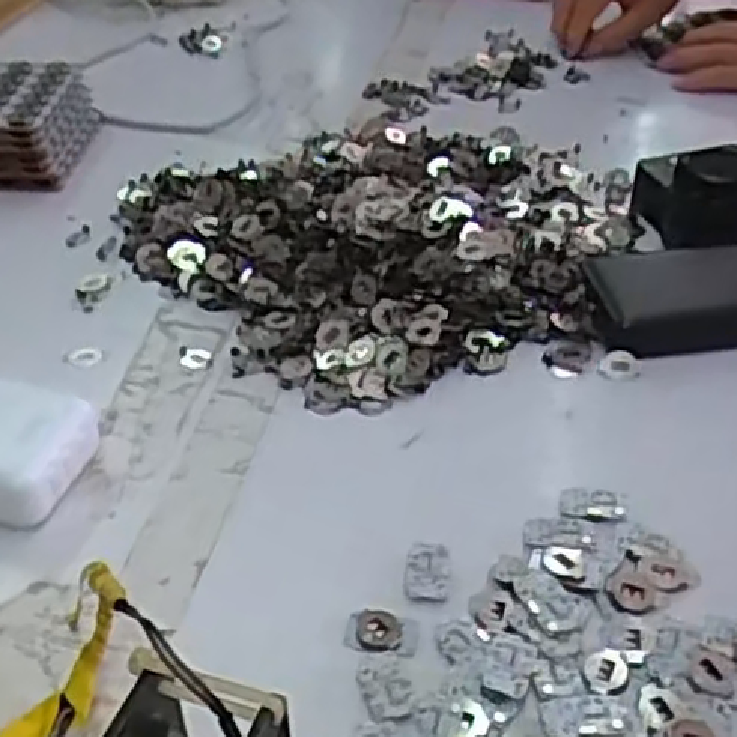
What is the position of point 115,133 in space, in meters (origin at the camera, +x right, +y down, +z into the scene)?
(-0.200, -0.186, 0.802)

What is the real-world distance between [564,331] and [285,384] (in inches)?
6.27

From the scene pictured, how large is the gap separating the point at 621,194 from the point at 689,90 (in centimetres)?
21.8

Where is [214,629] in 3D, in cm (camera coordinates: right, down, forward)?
(-6.6, 11.1, 43.2)

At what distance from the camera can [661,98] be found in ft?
2.80

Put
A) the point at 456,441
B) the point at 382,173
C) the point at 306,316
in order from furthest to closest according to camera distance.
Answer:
1. the point at 382,173
2. the point at 306,316
3. the point at 456,441

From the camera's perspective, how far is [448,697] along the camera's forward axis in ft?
1.29

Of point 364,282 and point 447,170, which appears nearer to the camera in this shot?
point 364,282

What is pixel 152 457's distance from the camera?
0.51m

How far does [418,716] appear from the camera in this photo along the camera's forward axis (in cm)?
38.8

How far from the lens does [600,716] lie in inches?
15.14

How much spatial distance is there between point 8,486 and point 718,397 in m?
0.36

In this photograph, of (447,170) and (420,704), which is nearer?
(420,704)

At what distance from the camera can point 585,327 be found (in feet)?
1.87

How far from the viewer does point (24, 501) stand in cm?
46.2

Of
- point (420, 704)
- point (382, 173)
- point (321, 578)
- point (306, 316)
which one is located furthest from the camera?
point (382, 173)

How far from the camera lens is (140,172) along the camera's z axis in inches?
29.52

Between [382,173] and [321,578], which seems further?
[382,173]

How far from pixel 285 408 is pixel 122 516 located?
10.5cm

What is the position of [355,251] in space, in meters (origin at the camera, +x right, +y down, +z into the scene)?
(-0.008, -0.069, 0.608)

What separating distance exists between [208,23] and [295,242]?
0.48 m

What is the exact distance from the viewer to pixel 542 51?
91.1 cm

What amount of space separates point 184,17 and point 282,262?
511 mm
